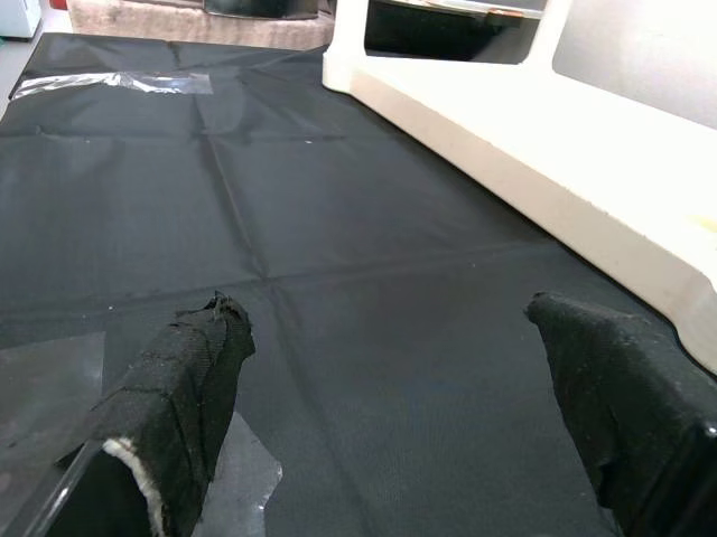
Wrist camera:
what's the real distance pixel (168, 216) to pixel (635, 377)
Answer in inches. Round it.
10 in
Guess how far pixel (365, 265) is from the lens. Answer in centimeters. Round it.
25 cm
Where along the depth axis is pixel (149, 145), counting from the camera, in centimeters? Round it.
33 cm
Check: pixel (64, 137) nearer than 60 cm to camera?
yes
